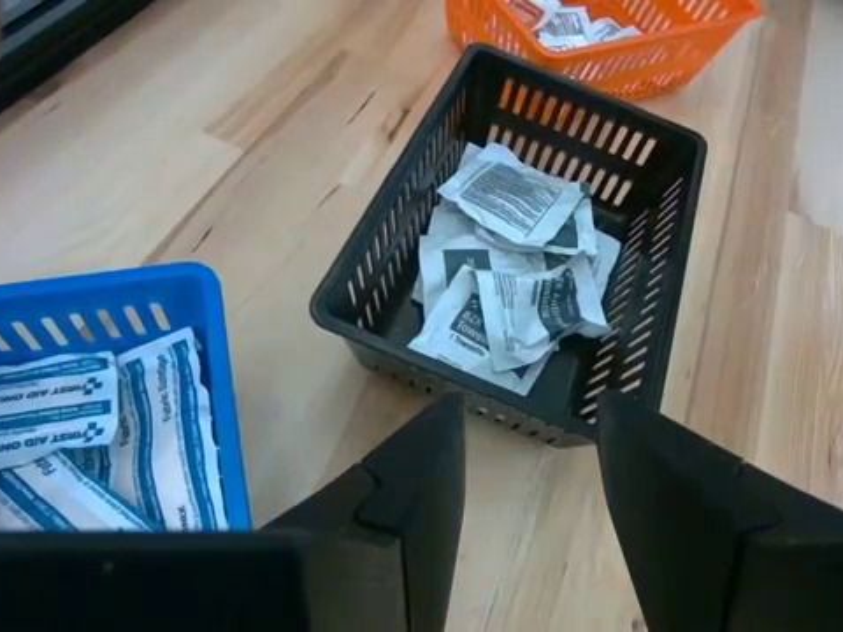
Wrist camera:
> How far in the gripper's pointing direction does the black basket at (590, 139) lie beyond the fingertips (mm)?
Along the gripper's pointing direction, the black basket at (590, 139) lies ahead of the fingertips by 182 millimetres.
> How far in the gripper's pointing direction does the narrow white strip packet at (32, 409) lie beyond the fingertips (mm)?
Along the gripper's pointing direction, the narrow white strip packet at (32, 409) lies ahead of the fingertips by 49 millimetres.
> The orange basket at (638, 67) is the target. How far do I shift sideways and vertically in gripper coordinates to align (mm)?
In the gripper's own frame, pointing the fingers straight at the orange basket at (638, 67) calls for a shift of 72 millimetres to the right and 80 millimetres up.
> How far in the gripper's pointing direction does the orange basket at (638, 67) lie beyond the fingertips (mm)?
Along the gripper's pointing direction, the orange basket at (638, 67) lies ahead of the fingertips by 236 millimetres.
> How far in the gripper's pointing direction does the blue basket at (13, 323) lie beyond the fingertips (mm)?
Along the gripper's pointing direction, the blue basket at (13, 323) lies ahead of the fingertips by 48 millimetres.
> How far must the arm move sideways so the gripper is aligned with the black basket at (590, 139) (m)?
The side offset from the fingertips to the black basket at (590, 139) works out to 0.040 metres to the right.
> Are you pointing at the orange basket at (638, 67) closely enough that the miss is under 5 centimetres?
No.
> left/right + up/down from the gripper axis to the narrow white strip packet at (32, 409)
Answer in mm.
The in-plane displacement from the gripper axis to the narrow white strip packet at (32, 409) amounts to 143 millimetres to the left and 26 millimetres down.
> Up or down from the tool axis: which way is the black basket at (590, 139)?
In the gripper's own frame, the vertical direction toward the black basket at (590, 139) is up.
